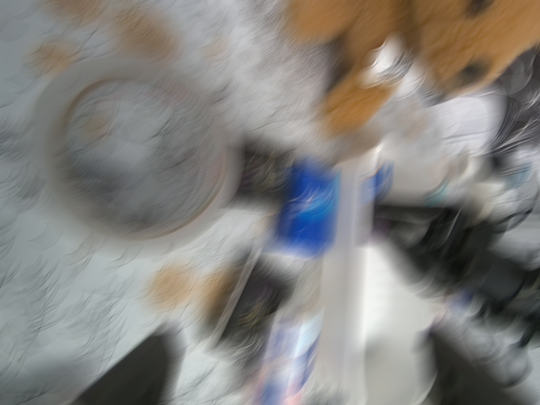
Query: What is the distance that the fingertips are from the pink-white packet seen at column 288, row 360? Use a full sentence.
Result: From the fingertips, the distance to the pink-white packet seen at column 288, row 360 comes to 0.115 m.
